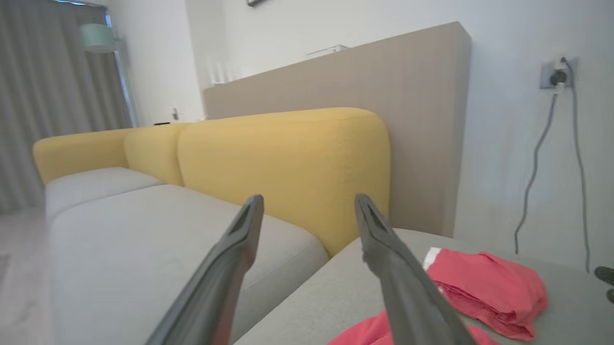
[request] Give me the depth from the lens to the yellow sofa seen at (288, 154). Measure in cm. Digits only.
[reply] 73.7
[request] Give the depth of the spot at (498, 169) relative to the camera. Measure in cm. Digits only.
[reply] 86.1
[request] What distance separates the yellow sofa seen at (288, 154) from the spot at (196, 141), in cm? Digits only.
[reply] 65.0
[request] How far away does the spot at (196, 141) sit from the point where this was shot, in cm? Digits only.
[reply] 115.1
